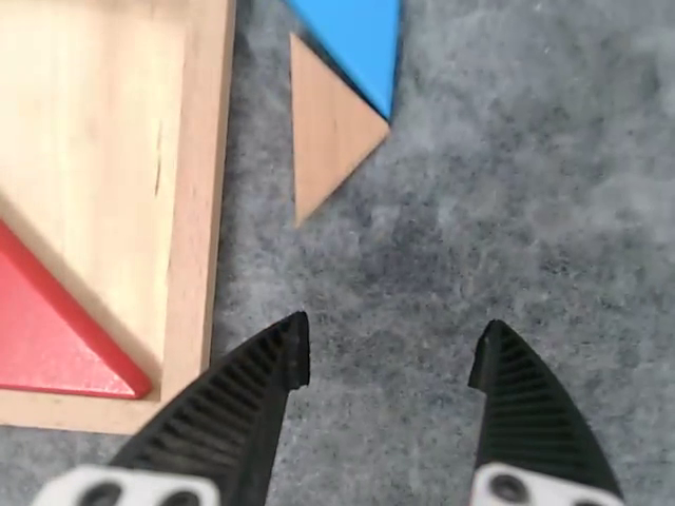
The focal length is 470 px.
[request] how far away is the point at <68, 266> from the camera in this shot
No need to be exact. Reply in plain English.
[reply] It's 127 mm away.
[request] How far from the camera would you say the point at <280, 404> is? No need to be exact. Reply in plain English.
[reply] Roughly 107 mm.
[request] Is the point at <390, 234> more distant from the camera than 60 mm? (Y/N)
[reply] Y
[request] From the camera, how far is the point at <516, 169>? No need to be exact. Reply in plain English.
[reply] Around 131 mm.
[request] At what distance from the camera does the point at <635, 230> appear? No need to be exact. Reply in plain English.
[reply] 134 mm from the camera.
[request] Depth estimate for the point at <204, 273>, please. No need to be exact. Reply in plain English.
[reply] The point at <204, 273> sits about 121 mm away.
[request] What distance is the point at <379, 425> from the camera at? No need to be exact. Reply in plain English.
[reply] The point at <379, 425> sits about 137 mm away.
